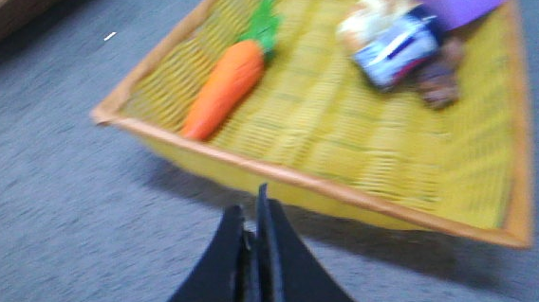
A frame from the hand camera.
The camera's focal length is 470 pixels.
Swinging the camera right or left would put the small bottle at (414, 38) closer to the centre of view. Which is it? Format: JSON
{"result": "right"}
Is the x-value of the orange toy carrot larger than that of the small bottle at (414, 38) in the image? Format: JSON
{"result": "no"}
